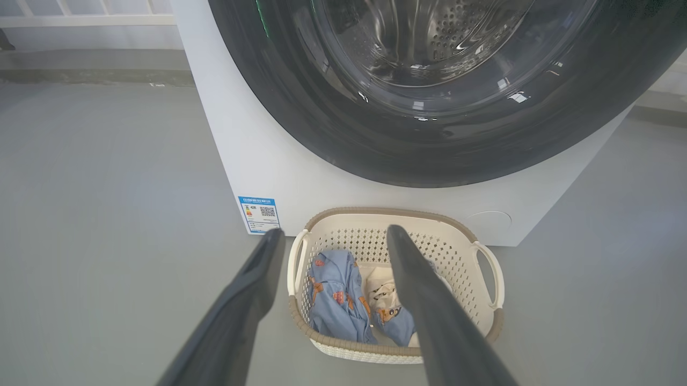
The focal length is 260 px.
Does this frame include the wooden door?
no
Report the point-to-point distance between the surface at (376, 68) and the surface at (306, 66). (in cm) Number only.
10.0
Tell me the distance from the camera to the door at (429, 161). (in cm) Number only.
35.7
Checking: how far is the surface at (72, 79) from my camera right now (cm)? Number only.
94.0
